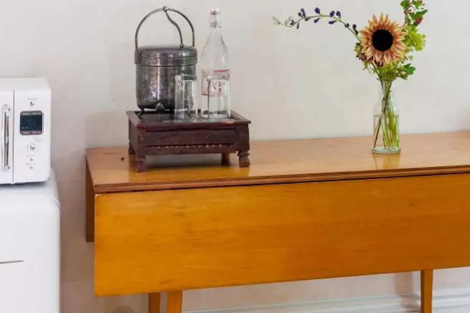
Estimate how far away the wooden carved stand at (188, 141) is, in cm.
255.9
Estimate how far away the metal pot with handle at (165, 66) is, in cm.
271.3
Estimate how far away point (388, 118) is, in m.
2.82
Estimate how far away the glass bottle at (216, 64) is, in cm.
270.7
